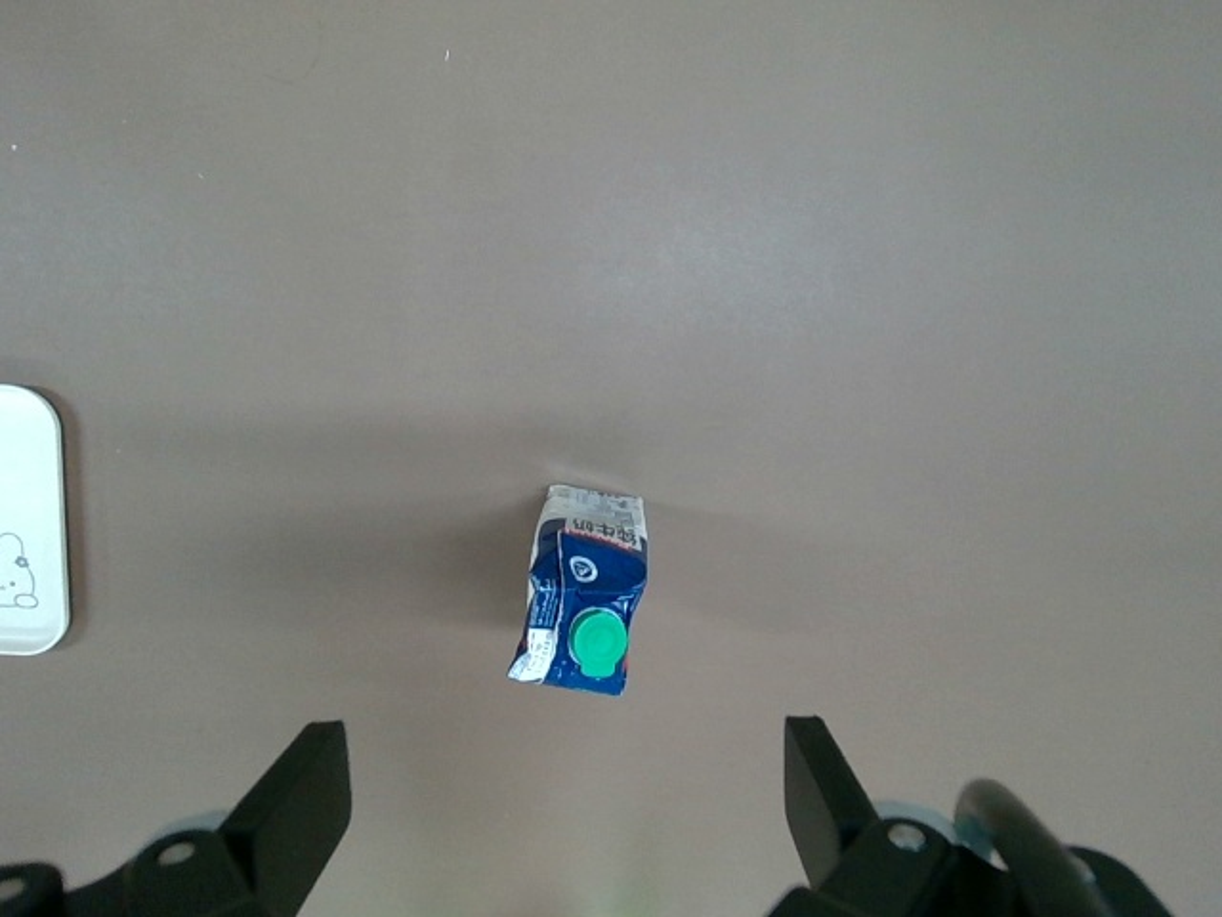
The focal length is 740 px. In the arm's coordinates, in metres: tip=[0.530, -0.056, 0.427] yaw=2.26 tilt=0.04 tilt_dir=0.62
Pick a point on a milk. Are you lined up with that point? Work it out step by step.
Milk: pixel (585, 614)
Where the gripper would land: (598, 449)
Error right in the picture ≈ -0.005 m
Error up in the picture ≈ -0.064 m
Picture right, in the arm's axes = (cos(yaw), sin(yaw)) = (cos(2.26), sin(2.26)) = (-0.636, 0.772)
Picture up, in the arm's axes = (-sin(yaw), cos(yaw)) = (-0.772, -0.636)
Move = error right × picture right + error up × picture up = -0.005 × (-0.636, 0.772) + (-0.064) × (-0.772, -0.636) = (0.053, 0.037) m
Goal = tip + move = (0.530, -0.056) + (0.053, 0.037) = (0.583, -0.019) m
Distance to move = √(0.053² + 0.037²) = 0.065 m
Lined up (within 0.02 m)? 0.065 ≥ 0.02, so no
